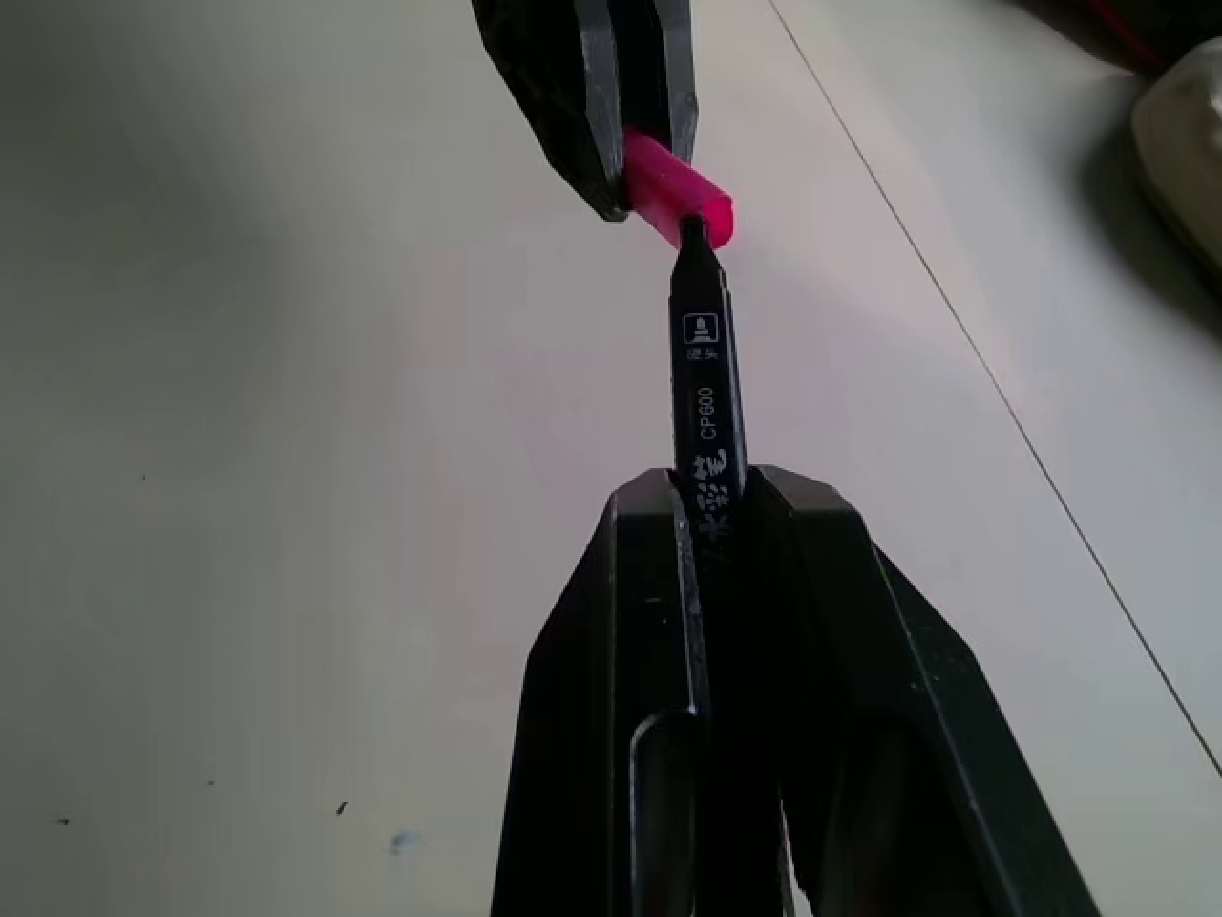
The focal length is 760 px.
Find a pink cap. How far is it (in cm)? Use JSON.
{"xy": [669, 191], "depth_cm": 12.0}
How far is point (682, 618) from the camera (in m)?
0.063
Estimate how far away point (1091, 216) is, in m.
0.338
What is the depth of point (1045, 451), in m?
0.254
